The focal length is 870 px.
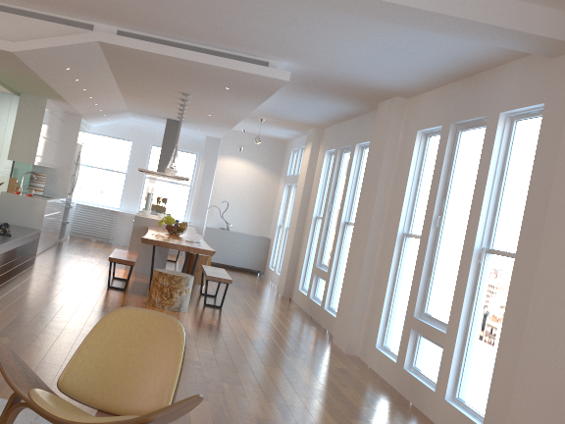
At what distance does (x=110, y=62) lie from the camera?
9183mm

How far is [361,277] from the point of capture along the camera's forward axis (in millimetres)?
9041

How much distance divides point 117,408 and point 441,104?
4.86 metres

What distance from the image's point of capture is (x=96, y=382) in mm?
3961

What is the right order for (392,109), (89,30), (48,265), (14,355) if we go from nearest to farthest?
(14,355) → (89,30) → (392,109) → (48,265)

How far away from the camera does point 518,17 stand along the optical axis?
5135 millimetres

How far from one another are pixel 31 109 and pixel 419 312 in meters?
7.32

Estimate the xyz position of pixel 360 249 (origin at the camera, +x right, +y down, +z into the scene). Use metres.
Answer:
(0.82, 0.40, 9.26)

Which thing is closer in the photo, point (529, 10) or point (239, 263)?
point (529, 10)

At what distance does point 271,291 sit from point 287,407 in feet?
26.4

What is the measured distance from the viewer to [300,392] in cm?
665

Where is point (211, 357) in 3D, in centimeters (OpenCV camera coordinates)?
(-60, 122, 731)

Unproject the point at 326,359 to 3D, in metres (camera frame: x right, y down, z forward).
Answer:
(0.42, 1.42, 8.43)

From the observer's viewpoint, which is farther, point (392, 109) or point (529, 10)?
point (392, 109)

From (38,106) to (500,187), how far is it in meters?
8.09

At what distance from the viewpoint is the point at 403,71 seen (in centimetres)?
753

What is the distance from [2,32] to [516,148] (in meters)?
4.69

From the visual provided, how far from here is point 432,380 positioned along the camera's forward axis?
692 centimetres

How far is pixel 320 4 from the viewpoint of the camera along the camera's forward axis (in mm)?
5383

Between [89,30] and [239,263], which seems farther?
[239,263]

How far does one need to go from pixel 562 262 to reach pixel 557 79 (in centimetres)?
138

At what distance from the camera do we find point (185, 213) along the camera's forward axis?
18.0m

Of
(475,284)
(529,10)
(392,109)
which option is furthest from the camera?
(392,109)
